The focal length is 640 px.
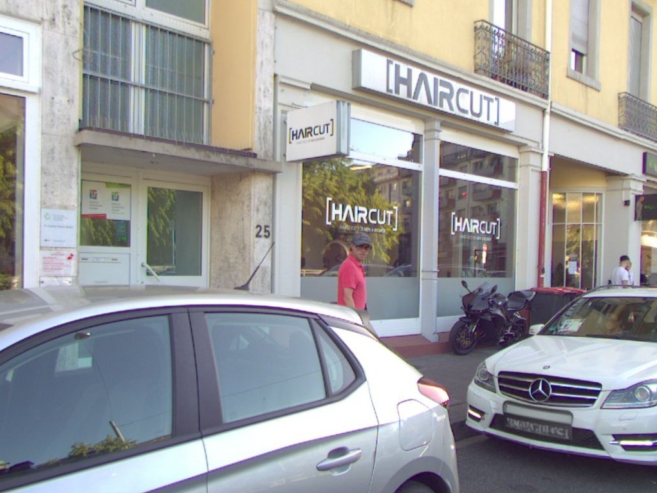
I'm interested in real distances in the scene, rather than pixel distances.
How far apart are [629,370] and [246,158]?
444cm

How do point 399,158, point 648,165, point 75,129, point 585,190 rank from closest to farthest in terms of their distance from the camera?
point 75,129, point 399,158, point 648,165, point 585,190

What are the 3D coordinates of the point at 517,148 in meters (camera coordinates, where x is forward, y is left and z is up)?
(12.36, -3.52, 1.77)

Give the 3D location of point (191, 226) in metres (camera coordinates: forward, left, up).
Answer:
(8.65, 1.89, 0.26)

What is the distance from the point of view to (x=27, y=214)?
5842 mm

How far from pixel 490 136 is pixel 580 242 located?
748 centimetres

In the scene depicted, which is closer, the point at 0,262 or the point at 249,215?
the point at 0,262

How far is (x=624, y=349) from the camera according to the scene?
539 centimetres

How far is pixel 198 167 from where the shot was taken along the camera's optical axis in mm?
7817

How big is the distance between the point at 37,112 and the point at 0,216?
64.6 inches

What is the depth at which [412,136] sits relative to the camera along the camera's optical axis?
34.0 feet

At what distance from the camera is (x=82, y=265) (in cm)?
708

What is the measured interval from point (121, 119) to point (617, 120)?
11776 mm

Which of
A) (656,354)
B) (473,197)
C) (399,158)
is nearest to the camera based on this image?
(656,354)

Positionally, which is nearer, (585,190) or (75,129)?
(75,129)

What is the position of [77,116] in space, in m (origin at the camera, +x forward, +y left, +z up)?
(6.96, 2.78, 1.39)

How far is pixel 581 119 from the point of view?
13.7 metres

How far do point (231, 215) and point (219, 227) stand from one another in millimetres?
302

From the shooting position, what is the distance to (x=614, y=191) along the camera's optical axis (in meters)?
16.0

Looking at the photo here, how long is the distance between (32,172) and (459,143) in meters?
8.85

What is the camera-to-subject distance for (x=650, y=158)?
53.5 ft

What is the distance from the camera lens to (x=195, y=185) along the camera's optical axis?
26.7 feet

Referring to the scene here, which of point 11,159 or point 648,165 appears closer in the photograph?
point 11,159
